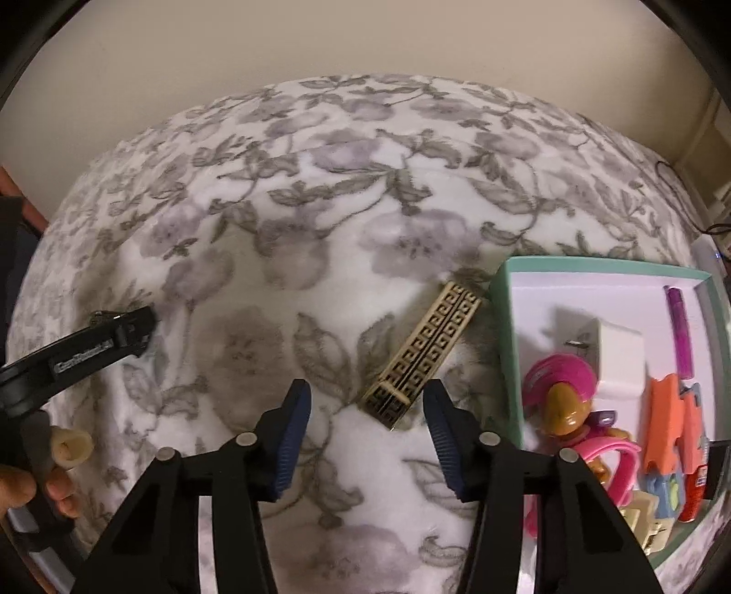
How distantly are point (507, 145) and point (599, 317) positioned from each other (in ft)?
0.564

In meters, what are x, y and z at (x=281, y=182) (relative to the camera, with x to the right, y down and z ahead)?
(-0.065, -0.103, 0.197)

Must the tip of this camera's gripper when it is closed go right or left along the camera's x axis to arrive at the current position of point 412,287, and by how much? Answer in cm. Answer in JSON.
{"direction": "right", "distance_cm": 2.7}

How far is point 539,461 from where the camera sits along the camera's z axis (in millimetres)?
62

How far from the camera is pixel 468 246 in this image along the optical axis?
0.539 feet

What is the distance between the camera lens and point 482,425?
128 mm

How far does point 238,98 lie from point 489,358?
45.0cm

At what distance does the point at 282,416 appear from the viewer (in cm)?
8.7

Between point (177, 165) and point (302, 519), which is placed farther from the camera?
point (177, 165)

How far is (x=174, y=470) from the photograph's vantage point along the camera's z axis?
55 millimetres

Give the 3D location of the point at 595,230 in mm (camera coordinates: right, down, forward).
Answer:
(178, -65, 154)

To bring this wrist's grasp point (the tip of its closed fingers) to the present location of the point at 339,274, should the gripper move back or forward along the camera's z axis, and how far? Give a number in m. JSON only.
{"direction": "forward", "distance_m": 0.035}

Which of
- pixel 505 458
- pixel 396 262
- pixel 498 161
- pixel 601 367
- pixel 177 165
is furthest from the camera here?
pixel 177 165

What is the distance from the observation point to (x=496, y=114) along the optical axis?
0.221 m

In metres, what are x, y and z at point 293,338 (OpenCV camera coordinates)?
(-0.040, 0.014, 0.153)

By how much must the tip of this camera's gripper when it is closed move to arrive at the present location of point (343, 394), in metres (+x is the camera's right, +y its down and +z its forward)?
(-0.012, 0.005, 0.011)

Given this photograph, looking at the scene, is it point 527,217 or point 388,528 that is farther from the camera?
point 527,217

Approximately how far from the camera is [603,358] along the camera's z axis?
10.4cm

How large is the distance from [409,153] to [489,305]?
139 mm

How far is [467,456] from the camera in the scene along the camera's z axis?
67 mm

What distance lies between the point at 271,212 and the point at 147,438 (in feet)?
0.609

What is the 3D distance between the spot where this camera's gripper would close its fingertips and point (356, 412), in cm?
1.6

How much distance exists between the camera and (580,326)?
137mm

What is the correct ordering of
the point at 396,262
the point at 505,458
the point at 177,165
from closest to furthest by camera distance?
the point at 505,458 < the point at 396,262 < the point at 177,165

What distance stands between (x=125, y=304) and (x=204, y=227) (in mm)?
98

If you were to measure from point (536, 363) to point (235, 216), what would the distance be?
21.9cm
